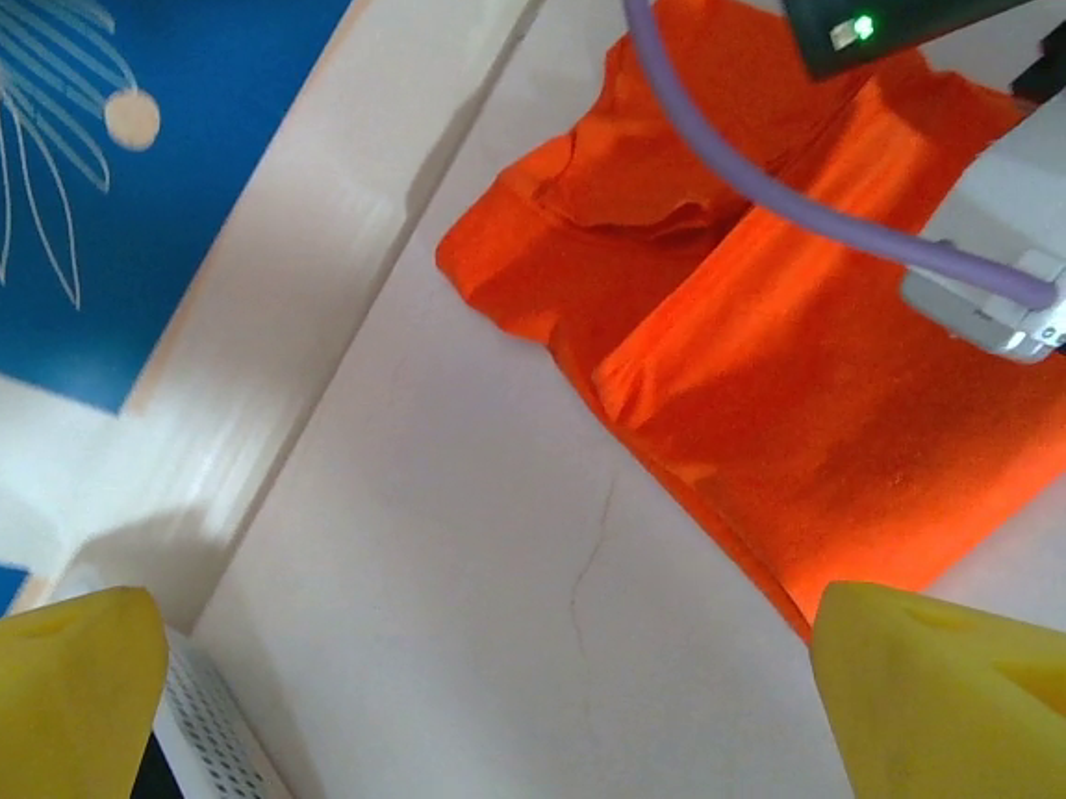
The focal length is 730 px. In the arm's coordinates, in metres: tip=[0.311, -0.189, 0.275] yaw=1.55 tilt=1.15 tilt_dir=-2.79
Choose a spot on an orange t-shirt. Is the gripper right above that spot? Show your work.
Orange t-shirt: pixel (837, 438)
Spot straight below the gripper: (934, 744)
Error right in the image ≈ 0.000 m
Error up in the image ≈ 0.119 m
Image right, in the arm's axes = (cos(yaw), sin(yaw)) = (cos(1.55), sin(1.55)) = (0.021, 1.000)
Image up, in the arm's axes = (-sin(yaw), cos(yaw)) = (-1.000, 0.021)
Move = error right · image right + error up · image up = 0.000 · (0.021, 1.000) + 0.119 · (-1.000, 0.021) = (-0.119, 0.002) m
Goal = tip + move = (0.311, -0.189) + (-0.119, 0.002) = (0.192, -0.187) m
Length of the move = √((-0.119)² + 0.002²) = 0.119 m
Lined up (within 0.02 m)? 0.119 ≥ 0.02, so no
